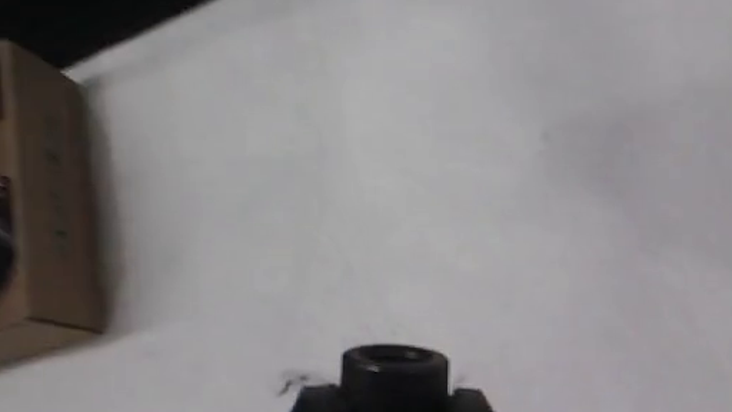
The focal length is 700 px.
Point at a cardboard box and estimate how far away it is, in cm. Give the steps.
Pixel: (6, 97)
Opposite edges: (16, 46), (16, 359)
Size in pixels = 359 - 46 = 313 px
Real size ≈ 17.9 cm
Distance from the camera = focal length · real size / size in pixels = 700 · 17.9 / 313 = 40.0 cm
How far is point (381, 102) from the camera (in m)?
0.371
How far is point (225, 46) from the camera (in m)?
0.419
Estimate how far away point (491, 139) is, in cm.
34.3
